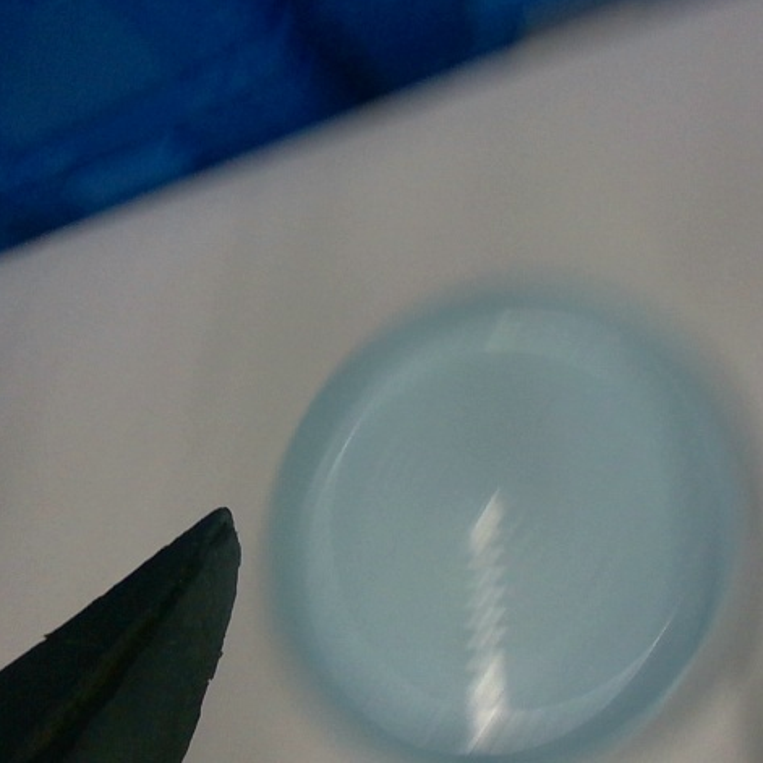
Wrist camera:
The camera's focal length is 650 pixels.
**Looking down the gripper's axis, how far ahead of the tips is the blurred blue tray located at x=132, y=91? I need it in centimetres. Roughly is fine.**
38 centimeters

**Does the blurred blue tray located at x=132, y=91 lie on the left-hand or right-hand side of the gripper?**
left

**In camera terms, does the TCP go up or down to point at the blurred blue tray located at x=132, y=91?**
up

